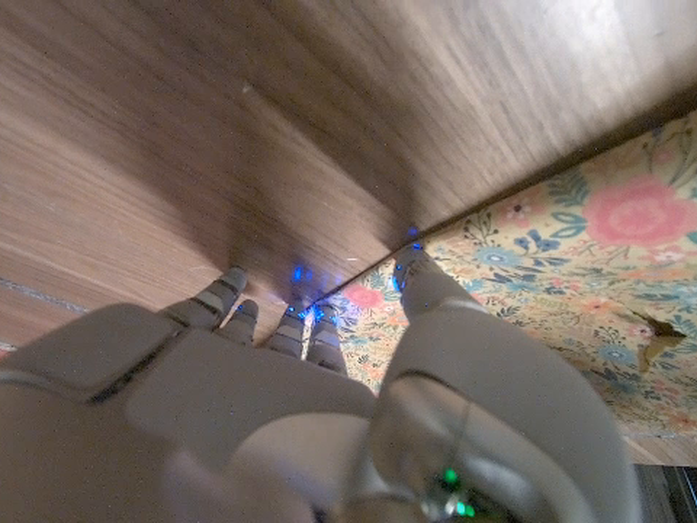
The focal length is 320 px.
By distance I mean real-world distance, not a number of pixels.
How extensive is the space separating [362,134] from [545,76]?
0.053 metres

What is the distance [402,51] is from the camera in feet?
0.309

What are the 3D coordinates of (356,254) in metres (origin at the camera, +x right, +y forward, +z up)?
(0.003, 0.171, 0.003)

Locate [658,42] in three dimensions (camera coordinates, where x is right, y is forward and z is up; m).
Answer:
(0.076, 0.093, 0.050)

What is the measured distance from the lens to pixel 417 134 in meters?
0.114

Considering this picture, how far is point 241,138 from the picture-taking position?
11.7 cm

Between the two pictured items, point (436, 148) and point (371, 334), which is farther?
point (371, 334)

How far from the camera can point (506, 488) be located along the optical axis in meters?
0.049

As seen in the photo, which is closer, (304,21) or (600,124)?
(304,21)

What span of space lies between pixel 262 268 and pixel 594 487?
0.164 meters

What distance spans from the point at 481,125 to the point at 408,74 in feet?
0.097

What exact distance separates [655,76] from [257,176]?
4.89 inches

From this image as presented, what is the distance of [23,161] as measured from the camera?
13.0 cm

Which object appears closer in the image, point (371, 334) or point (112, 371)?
point (112, 371)

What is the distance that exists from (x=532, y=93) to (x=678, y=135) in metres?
0.043

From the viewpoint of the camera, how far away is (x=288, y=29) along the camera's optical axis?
0.090 m

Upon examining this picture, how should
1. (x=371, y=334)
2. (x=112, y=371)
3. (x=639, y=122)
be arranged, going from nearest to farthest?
(x=112, y=371), (x=639, y=122), (x=371, y=334)

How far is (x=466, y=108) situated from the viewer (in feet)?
0.350

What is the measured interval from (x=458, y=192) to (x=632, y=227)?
0.058 metres

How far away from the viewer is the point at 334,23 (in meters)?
0.089

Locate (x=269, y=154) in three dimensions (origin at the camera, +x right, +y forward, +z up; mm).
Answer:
(-31, 123, 38)

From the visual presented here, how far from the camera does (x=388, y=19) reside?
8.8cm

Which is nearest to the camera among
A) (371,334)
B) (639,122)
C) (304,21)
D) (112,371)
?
(112,371)
